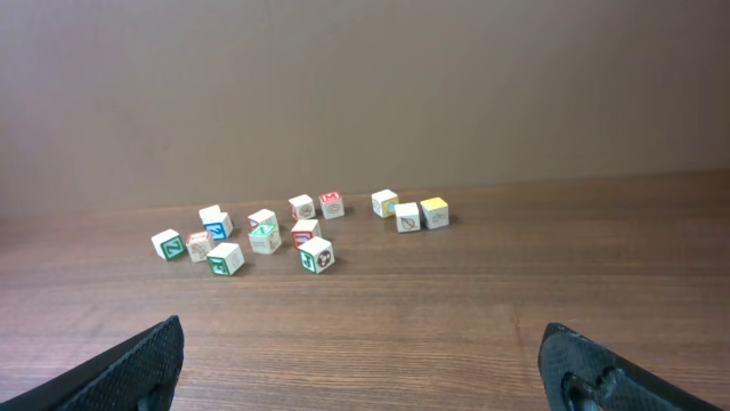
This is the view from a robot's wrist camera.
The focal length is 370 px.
1. Approach-axis distance from fingertips to the red-faced cube located at (305, 230), please. Use a full sentence.
In the gripper's forward direction, the gap from the tips to the red-faced cube located at (305, 230) measures 36 centimetres.
2. How far laterally do the gripper fingers have to travel to be aligned with the pale wooden cube located at (315, 250)? Use a full sentence.
The left/right displacement of the pale wooden cube located at (315, 250) relative to the tool tip is 6 centimetres left.
3. What's the lateral misalignment of the red-faced cube located at (305, 230) relative to the jaws? Use a full sentence.
The lateral move that lines the hand up with the red-faced cube located at (305, 230) is 8 centimetres left.
4. How far is the pale wooden cube located at (315, 250) beyond where the jaws currently end, along the gripper axis? Use a full sentence.
Projected onto the approach axis, the distance from the fingertips to the pale wooden cube located at (315, 250) comes to 31 centimetres.
